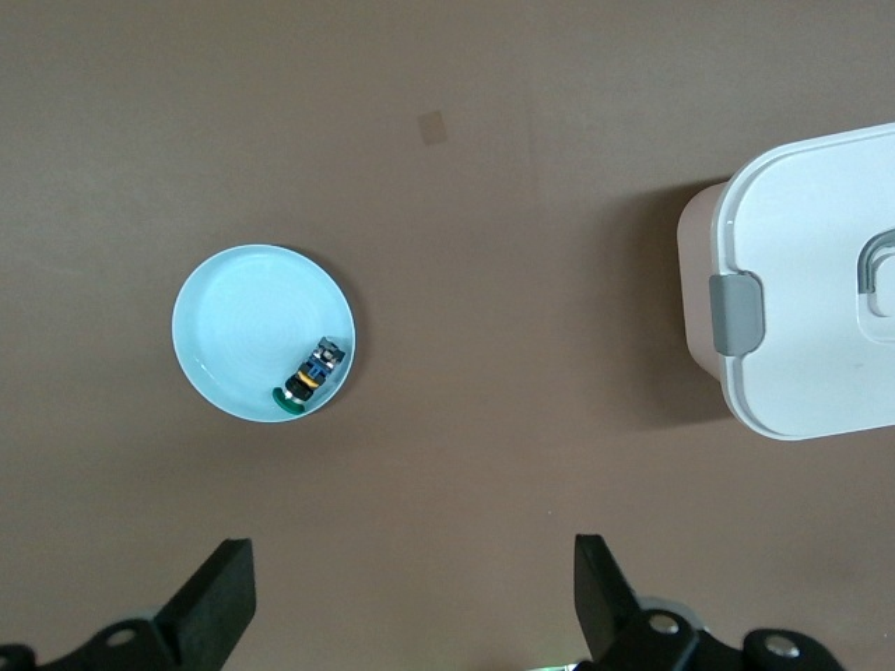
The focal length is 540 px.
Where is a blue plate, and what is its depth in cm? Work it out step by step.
Position in the image: (253, 311)
Endpoints: (172, 333), (354, 333)
Size in the image = 354 - 172 = 182 px
Physical size ≈ 18.4 cm
Distance = focal length × physical size / size in the image = 540 × 18.4 / 182 = 54.6 cm
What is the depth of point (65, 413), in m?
0.579
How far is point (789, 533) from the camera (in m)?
0.631
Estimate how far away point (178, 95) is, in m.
0.518
